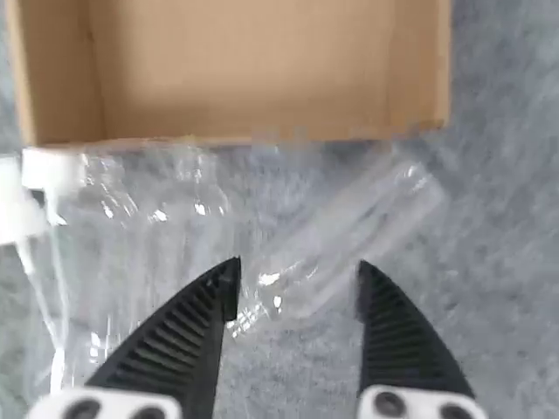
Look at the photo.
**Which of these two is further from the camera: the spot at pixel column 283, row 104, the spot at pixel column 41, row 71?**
The spot at pixel column 283, row 104.

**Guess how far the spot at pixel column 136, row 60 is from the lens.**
201 millimetres.

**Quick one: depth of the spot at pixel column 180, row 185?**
198 millimetres.

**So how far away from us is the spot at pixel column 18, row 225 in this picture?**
206 millimetres.

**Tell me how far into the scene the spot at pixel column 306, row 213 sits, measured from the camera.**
197 millimetres.

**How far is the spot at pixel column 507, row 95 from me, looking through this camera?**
185 millimetres.

